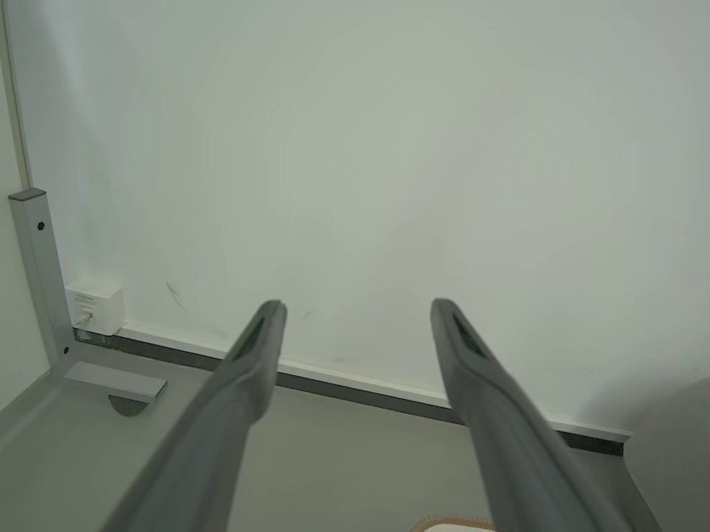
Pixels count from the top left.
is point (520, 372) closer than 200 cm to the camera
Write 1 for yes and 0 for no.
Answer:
1
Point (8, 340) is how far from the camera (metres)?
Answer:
Approx. 0.493 m.
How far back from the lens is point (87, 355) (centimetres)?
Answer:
Approx. 71.6 cm.
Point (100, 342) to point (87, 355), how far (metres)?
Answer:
Approx. 0.035 m.
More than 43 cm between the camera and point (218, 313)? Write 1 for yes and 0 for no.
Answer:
1
